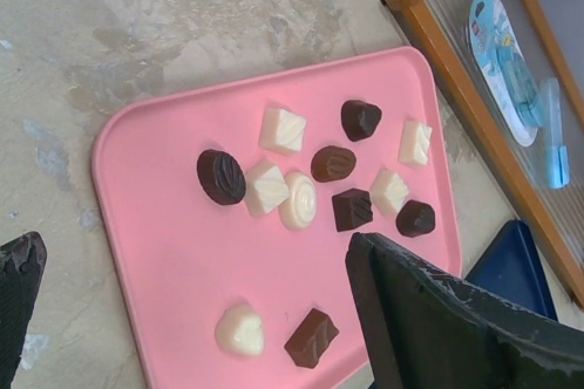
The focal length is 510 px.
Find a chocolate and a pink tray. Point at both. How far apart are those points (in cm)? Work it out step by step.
Chocolate: at (317, 331), depth: about 33.6 cm
Pink tray: at (205, 259), depth: about 30.1 cm
Difference in the image plane: about 9.1 cm
Depth difference = 33.6 - 30.1 = 3.5 cm
Straight-line distance = sqrt(difference in the image plane^2 + depth difference^2) = sqrt(9.1^2 + 3.5^2) = 9.7 cm
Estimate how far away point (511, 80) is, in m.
0.479
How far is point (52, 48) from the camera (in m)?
0.252
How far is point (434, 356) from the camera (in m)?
0.101
